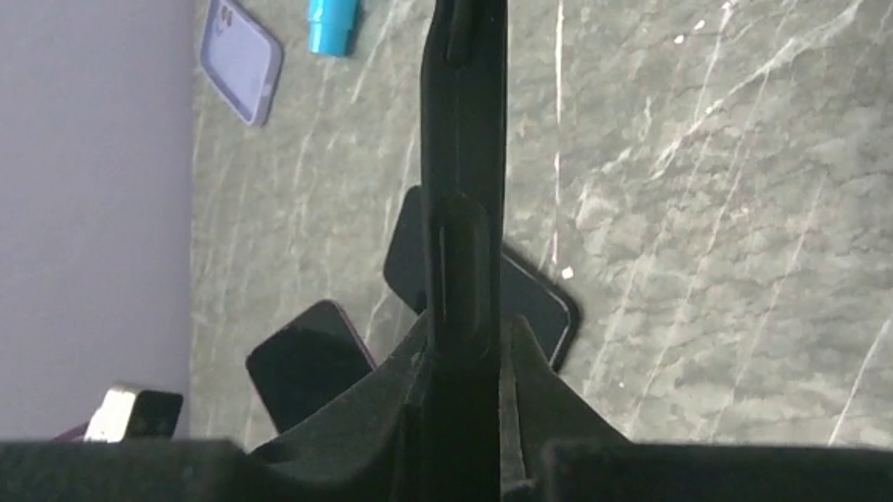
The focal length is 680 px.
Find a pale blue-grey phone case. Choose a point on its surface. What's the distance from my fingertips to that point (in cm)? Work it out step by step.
Where the fingertips would meet: at (475, 327), depth ≈ 14.9 cm
Pale blue-grey phone case: at (243, 58), depth ≈ 60.5 cm
Forward = object depth - fingertip depth = 60.5 - 14.9 = 45.6 cm
Right of the fingertips ≈ -22.7 cm
Down from the fingertips ≈ -18.4 cm
Distance = √(forward² + right² + down²) = √(45.6² + (-22.7)² + (-18.4)²) = 54.2 cm
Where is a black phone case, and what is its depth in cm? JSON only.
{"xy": [465, 106], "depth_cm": 9.6}
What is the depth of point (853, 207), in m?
0.243
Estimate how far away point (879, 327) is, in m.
0.237
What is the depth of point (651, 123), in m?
0.304
